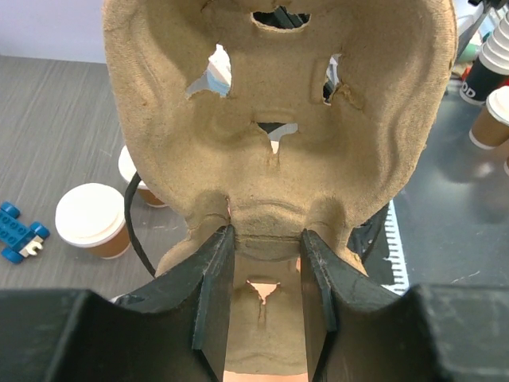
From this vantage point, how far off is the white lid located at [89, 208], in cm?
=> around 45.1 centimetres
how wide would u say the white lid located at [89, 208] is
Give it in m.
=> around 0.083 metres
